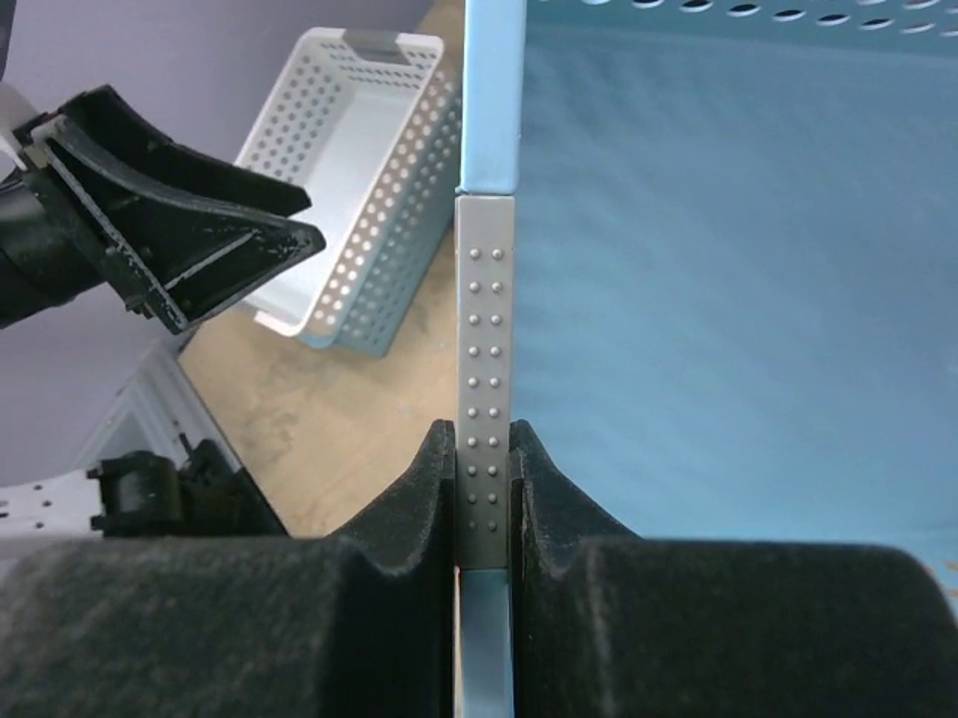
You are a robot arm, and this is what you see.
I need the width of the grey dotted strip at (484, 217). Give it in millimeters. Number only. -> 10
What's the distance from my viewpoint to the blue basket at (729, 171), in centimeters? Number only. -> 22.9
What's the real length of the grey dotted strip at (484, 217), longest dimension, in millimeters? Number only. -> 73
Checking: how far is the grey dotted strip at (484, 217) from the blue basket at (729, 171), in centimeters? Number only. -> 15.9
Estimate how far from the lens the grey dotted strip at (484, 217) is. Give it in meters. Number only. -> 0.111
